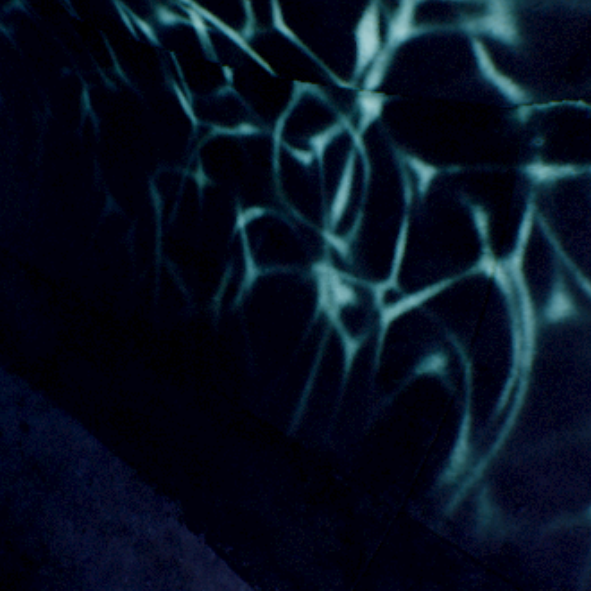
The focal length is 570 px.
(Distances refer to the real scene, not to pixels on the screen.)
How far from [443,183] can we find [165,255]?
238 centimetres

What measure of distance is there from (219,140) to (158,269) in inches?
50.2

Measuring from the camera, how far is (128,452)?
444 cm

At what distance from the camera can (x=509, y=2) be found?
210cm

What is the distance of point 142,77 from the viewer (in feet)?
13.3

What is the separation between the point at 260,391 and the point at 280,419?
0.88 ft

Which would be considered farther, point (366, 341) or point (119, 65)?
point (119, 65)

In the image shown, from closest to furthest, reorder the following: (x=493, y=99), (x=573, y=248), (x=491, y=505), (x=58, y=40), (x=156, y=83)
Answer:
(x=493, y=99) < (x=573, y=248) < (x=491, y=505) < (x=156, y=83) < (x=58, y=40)

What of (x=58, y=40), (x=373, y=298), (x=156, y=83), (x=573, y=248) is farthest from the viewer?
(x=58, y=40)

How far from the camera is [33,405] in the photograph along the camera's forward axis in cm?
485

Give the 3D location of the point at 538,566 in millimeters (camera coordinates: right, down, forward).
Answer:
(1152, 1340, 2954)

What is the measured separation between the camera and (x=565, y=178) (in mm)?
2669

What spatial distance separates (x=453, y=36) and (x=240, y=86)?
1547mm

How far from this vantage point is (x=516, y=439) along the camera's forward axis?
3147mm

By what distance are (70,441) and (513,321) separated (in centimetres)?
354

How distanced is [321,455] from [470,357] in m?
1.17

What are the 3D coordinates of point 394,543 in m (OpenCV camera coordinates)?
(0.57, 1.49, 3.46)

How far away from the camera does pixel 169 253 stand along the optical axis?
4624mm

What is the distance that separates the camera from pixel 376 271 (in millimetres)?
3589

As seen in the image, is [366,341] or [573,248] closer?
[573,248]

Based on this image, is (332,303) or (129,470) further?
(129,470)

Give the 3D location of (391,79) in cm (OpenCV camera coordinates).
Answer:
(38, -92, 271)

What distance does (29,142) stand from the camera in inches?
198
